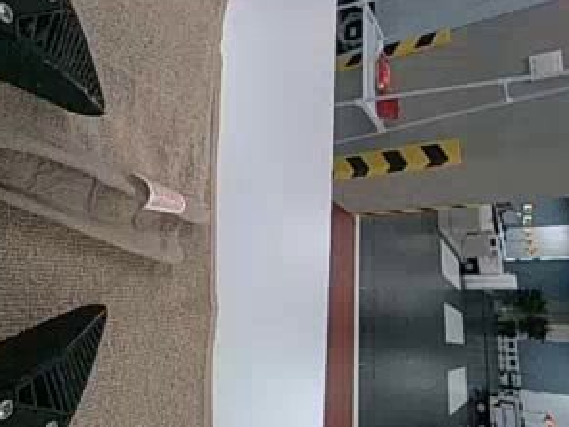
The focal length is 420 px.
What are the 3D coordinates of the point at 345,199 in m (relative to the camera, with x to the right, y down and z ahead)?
(0.369, -0.089, 2.589)

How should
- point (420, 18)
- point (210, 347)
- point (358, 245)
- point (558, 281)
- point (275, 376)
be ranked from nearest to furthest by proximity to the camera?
point (210, 347) < point (275, 376) < point (420, 18) < point (358, 245) < point (558, 281)

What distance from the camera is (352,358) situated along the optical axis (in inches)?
110.14

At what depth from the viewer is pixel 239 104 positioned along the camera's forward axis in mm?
334

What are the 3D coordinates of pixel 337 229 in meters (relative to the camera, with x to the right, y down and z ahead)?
(0.344, 0.107, 2.766)

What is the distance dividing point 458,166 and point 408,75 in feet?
1.738

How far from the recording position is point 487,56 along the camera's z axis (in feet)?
6.461

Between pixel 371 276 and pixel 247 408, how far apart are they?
10.206ft

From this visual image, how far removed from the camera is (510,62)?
190.7cm

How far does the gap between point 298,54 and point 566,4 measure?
2018 mm

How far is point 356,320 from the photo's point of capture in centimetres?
293.5

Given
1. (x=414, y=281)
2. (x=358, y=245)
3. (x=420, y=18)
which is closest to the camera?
(x=420, y=18)

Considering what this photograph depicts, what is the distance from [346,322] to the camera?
276.3cm

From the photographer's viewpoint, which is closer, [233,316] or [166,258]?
[166,258]

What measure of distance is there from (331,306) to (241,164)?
7.694 feet

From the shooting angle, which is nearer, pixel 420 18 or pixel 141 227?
pixel 141 227

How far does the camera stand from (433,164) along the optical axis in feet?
6.569

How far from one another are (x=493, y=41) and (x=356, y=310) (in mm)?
1839

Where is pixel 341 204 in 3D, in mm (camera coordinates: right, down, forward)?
(357, -56, 2679)

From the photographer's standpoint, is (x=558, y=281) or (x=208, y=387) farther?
(x=558, y=281)

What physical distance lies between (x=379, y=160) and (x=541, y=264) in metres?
12.649

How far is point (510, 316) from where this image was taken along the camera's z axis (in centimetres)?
1254.8

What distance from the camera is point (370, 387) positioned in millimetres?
3062
